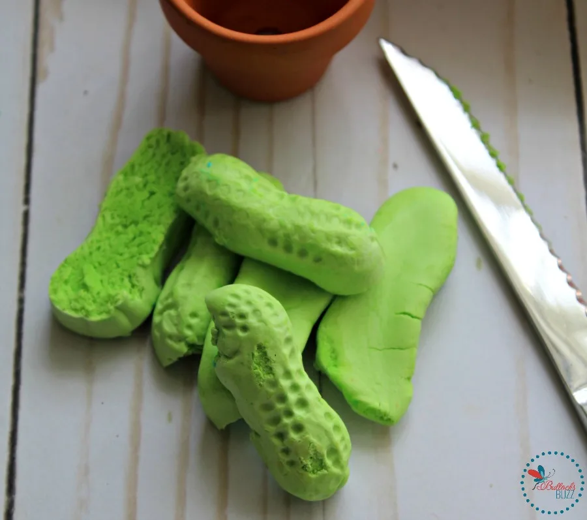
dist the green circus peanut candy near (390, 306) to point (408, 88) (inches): 2.3
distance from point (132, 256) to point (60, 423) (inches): 1.6
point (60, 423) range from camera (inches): 8.4
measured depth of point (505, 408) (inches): 8.6
